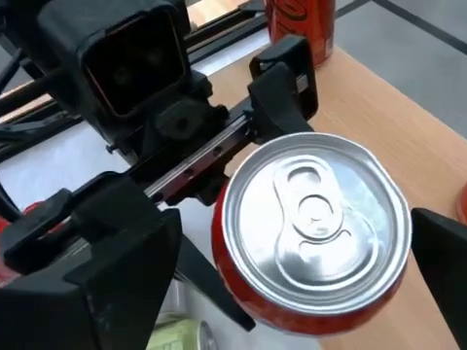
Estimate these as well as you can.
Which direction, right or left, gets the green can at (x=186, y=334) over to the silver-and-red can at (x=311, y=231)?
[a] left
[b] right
[b]
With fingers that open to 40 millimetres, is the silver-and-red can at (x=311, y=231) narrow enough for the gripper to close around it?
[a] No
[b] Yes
[a]
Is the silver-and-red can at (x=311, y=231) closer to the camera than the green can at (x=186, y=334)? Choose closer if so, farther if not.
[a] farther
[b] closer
[b]
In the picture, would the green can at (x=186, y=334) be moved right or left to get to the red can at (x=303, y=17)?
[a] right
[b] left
[a]
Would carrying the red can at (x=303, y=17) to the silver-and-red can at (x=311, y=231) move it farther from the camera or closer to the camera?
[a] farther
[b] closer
[b]
